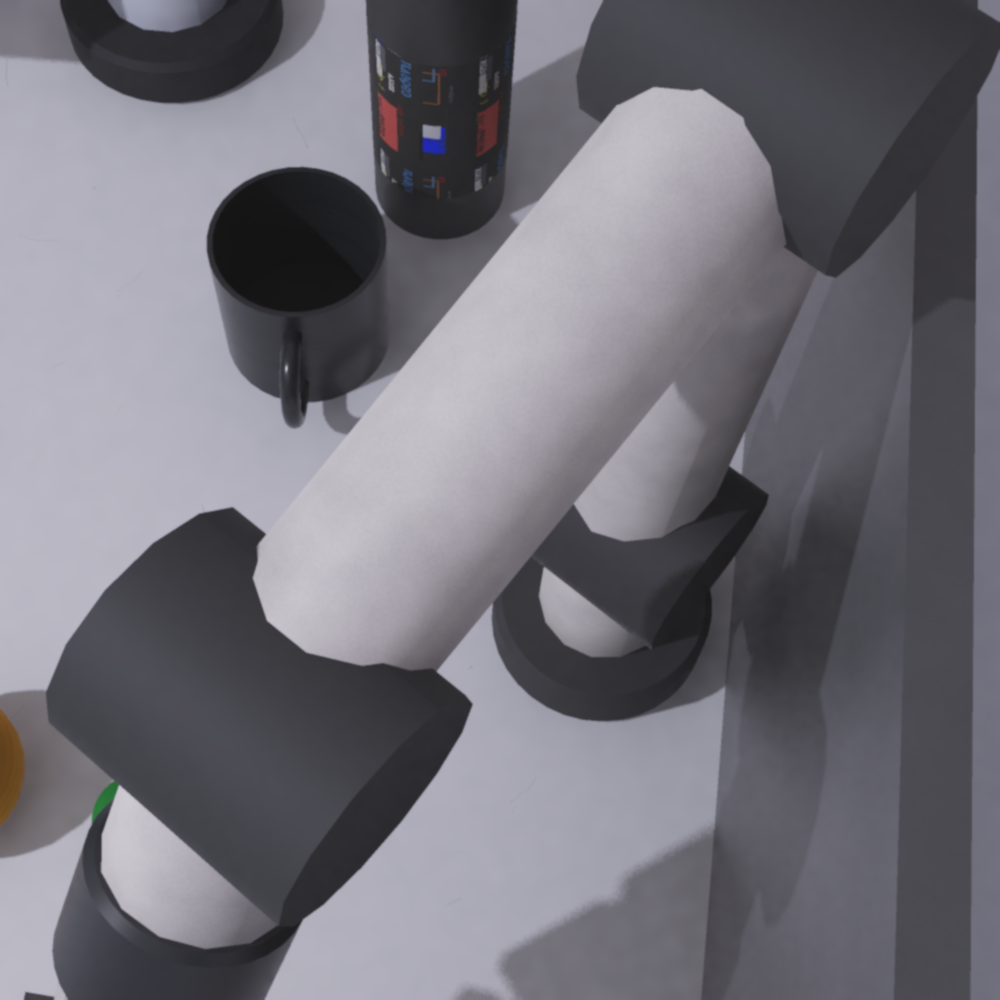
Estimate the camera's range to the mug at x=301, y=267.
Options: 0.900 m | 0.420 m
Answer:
0.900 m
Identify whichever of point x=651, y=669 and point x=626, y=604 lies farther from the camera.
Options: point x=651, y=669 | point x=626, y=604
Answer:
point x=651, y=669
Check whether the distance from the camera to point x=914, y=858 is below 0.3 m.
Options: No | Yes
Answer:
No
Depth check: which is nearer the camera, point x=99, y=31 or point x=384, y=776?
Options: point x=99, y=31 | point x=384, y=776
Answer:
point x=384, y=776
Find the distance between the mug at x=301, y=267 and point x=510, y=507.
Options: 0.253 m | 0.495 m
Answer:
0.495 m
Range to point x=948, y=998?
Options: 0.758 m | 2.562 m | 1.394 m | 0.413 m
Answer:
0.413 m
